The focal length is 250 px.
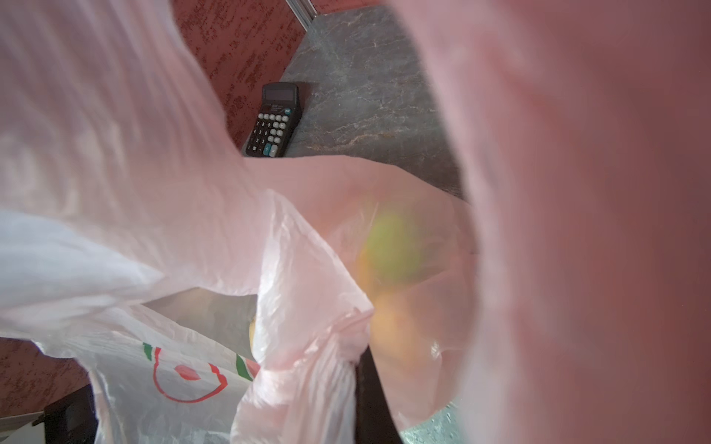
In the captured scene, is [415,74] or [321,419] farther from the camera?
[415,74]

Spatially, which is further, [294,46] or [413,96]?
[294,46]

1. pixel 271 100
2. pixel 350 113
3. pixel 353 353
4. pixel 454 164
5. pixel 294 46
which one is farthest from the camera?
pixel 294 46

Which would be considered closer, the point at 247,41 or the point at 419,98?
the point at 419,98

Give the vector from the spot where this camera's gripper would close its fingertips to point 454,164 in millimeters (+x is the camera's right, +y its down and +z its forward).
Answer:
(126, -108, 206)

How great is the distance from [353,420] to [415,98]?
1.253 feet

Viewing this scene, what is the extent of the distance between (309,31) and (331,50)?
0.132 metres

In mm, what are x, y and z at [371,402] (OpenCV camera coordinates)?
(5, 46, 66)

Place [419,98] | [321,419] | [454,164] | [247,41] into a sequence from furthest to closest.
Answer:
1. [247,41]
2. [419,98]
3. [454,164]
4. [321,419]

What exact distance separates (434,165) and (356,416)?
29.3cm

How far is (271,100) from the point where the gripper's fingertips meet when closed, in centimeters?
53.3

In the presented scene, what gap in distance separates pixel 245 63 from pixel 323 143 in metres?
0.328

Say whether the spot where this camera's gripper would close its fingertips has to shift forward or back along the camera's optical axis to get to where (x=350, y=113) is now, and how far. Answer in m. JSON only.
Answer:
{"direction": "forward", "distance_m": 0.335}

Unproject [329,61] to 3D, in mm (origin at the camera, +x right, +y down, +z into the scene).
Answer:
(-44, -297, 515)

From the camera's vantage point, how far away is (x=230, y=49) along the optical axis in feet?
1.823

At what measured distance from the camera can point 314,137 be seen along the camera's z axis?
0.457 metres

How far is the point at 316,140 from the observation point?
0.452m

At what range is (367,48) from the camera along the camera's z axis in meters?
0.465

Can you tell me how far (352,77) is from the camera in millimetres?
460

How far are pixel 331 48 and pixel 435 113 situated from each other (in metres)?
0.317

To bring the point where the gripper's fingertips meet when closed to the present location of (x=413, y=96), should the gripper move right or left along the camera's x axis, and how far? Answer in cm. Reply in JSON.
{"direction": "right", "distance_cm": 9.4}

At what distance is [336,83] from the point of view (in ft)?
1.567

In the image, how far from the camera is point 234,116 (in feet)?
1.981

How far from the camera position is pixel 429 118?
0.342 meters

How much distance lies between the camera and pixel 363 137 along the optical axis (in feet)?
1.298

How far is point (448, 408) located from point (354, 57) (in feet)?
1.700

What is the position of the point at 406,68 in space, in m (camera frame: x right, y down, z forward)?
(0.089, -0.219, 0.396)
